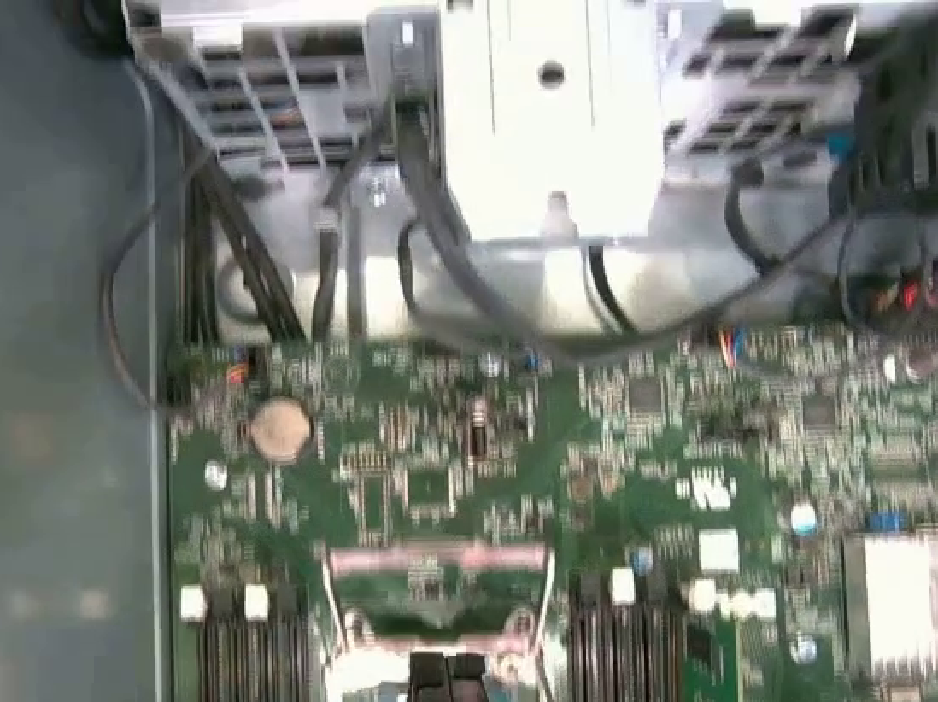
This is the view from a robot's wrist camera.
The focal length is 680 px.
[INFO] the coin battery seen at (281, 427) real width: 2.2 centimetres.
